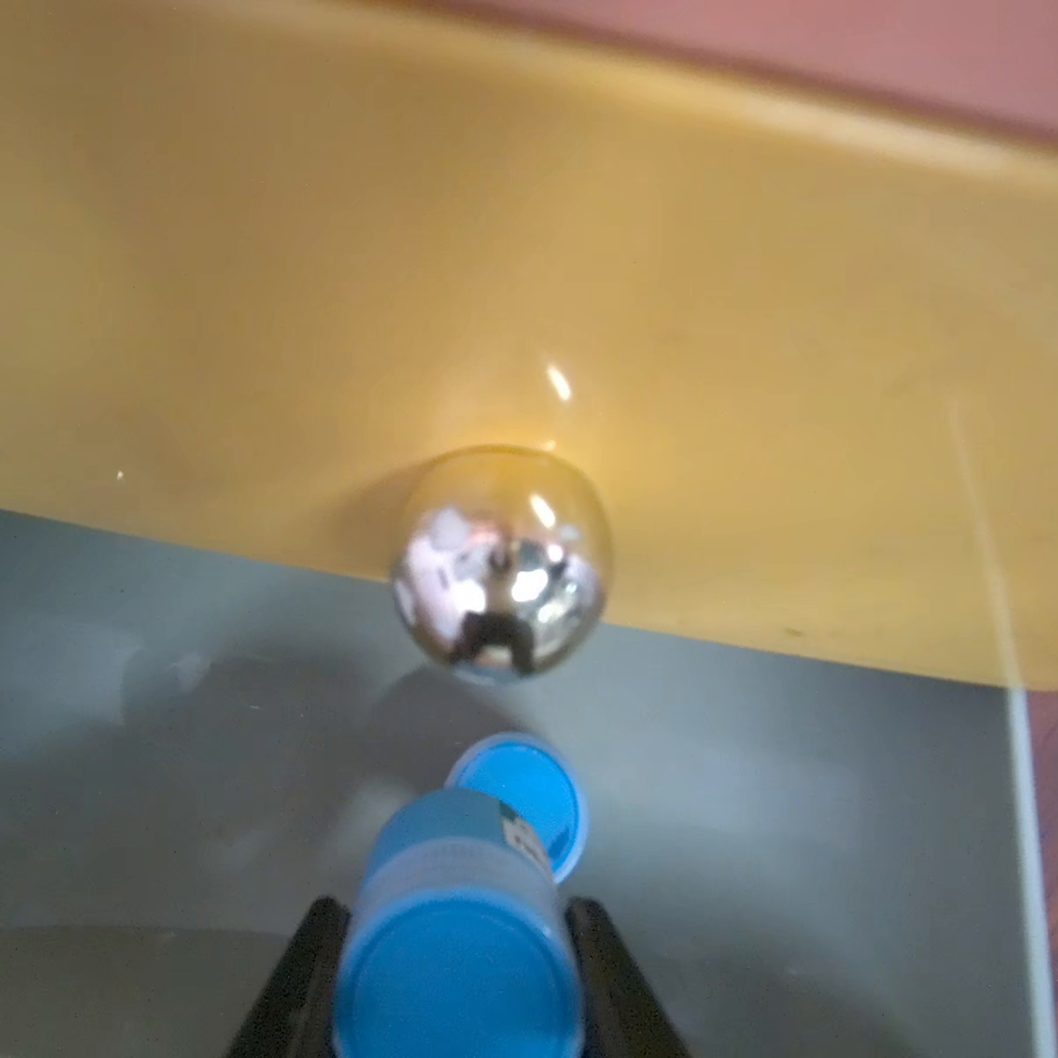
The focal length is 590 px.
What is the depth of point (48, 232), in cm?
4.5
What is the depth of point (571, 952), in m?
0.077
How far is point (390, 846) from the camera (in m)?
0.090
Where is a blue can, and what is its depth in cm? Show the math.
Location: (459, 982)
Endpoints: (352, 923), (564, 923)
Size in the image = 564 - 352 = 212 px
Actual size ~ 2.8 cm
Distance from the camera = focal length * actual size / size in the image = 590 * 2.8 / 212 = 7.8 cm
